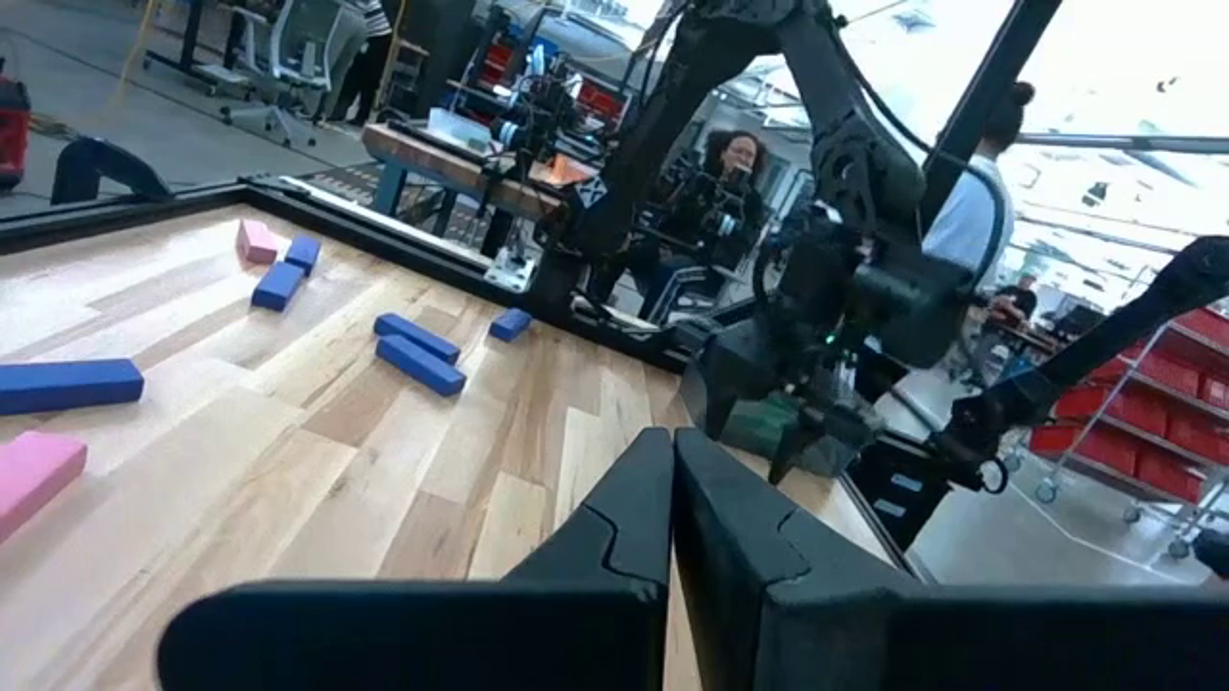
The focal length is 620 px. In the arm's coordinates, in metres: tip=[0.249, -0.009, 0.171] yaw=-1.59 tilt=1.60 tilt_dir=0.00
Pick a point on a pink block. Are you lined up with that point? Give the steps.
Pink block: pixel (45, 457)
Going straight down, the gripper lands: below the picture
Gap right in the picture ≈ -0.215 m
Gap up in the picture ≈ 0.143 m
Picture right, in the arm's axes = (cos(yaw), sin(yaw)) = (cos(-1.59), sin(-1.59)) = (-0.019, -1.000)
Picture up, in the arm's axes = (-sin(yaw), cos(yaw)) = (1.000, -0.019)
Move = gap right * picture right + gap up * picture up = -0.215 * (-0.019, -1.000) + 0.143 * (1.000, -0.019) = (0.147, 0.212) m
New position = tip + move = (0.249, -0.009) + (0.147, 0.212) = (0.396, 0.203) m
Length of the move = sqrt(0.147^2 + 0.212^2) = 0.258 m
Lined up (within 0.02 m)? 0.258 >= 0.02, so no
